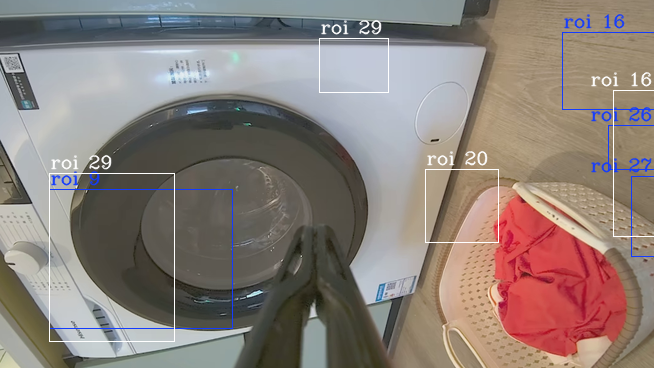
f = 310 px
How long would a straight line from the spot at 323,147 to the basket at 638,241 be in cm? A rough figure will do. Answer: Approx. 37 cm.
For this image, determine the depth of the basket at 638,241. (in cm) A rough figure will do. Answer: Approx. 29 cm.
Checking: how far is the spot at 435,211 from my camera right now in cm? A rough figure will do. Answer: Approx. 69 cm.
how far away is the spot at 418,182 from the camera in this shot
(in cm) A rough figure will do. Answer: Approx. 64 cm.
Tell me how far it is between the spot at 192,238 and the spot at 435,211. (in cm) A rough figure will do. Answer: Approx. 51 cm.
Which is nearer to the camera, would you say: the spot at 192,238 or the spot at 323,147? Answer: The spot at 323,147.
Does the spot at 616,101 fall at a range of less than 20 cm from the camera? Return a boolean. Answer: False
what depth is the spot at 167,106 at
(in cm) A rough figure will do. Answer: Approx. 40 cm.
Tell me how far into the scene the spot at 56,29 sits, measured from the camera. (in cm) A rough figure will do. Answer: Approx. 39 cm.
